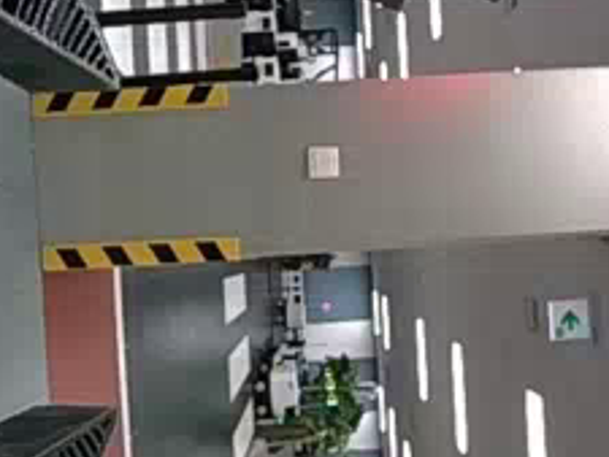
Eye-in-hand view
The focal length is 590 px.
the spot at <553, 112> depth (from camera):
2.37 metres.
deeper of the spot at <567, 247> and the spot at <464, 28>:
The spot at <464, 28>.
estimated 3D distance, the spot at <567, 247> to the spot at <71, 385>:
2.97 metres.
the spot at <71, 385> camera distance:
2.78 metres.
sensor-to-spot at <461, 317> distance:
6.45 metres.
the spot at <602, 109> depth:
2.37 metres.
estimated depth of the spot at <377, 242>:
2.36 metres.
